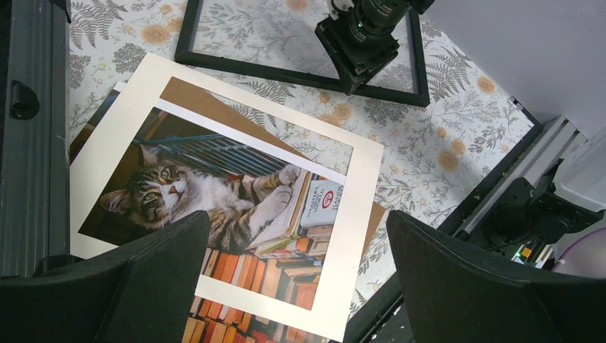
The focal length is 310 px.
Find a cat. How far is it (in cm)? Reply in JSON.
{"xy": [171, 189], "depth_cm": 41.1}
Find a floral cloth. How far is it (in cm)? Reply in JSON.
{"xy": [446, 141], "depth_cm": 54.7}
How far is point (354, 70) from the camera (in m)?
0.446
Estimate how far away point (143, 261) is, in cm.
8.7
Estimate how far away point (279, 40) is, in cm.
54.1
